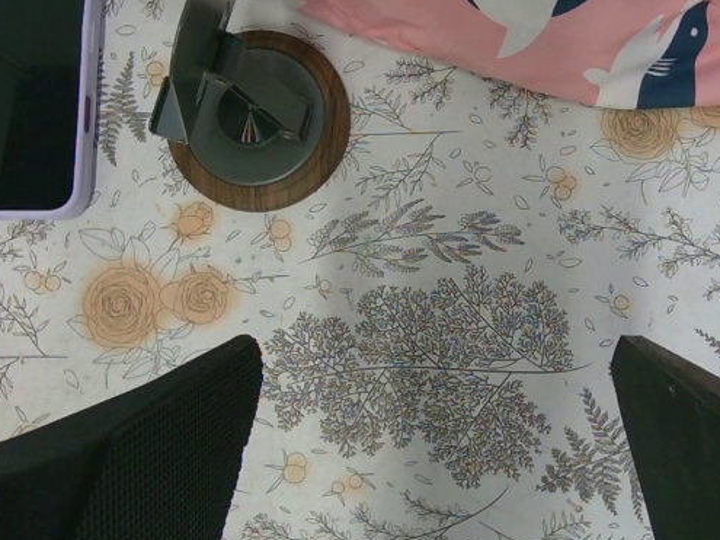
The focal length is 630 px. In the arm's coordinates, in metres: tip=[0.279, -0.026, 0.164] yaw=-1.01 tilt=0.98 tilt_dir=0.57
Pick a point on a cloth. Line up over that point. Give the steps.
Cloth: pixel (629, 12)
Spot straight below the gripper: (447, 345)
Error right in the picture ≈ 0.082 m
Error up in the picture ≈ 0.146 m
Picture right, in the arm's axes = (cos(yaw), sin(yaw)) = (cos(-1.01), sin(-1.01)) = (0.532, -0.847)
Picture up, in the arm's axes = (-sin(yaw), cos(yaw)) = (0.847, 0.532)
Move = error right · picture right + error up · picture up = 0.082 · (0.532, -0.847) + 0.146 · (0.847, 0.532) = (0.167, 0.008) m
Goal = tip + move = (0.279, -0.026) + (0.167, 0.008) = (0.446, -0.018) m
Distance to move = √(0.167² + 0.008²) = 0.167 m
Lined up before moving (within 0.02 m)? 0.167 ≥ 0.02, so no
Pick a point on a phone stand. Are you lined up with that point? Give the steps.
Phone stand: pixel (252, 102)
Spot straight below the gripper: (447, 345)
Error right in the picture ≈ -0.082 m
Error up in the picture ≈ 0.103 m
Picture right, in the arm's axes = (cos(yaw), sin(yaw)) = (cos(-1.01), sin(-1.01)) = (0.532, -0.847)
Picture up, in the arm's axes = (-sin(yaw), cos(yaw)) = (0.847, 0.532)
Move = error right · picture right + error up · picture up = -0.082 · (0.532, -0.847) + 0.103 · (0.847, 0.532) = (0.044, 0.124) m
Goal = tip + move = (0.279, -0.026) + (0.044, 0.124) = (0.323, 0.098) m
Distance to move = √(0.044² + 0.124²) = 0.132 m
Lined up (within 0.02 m)? 0.132 ≥ 0.02, so no
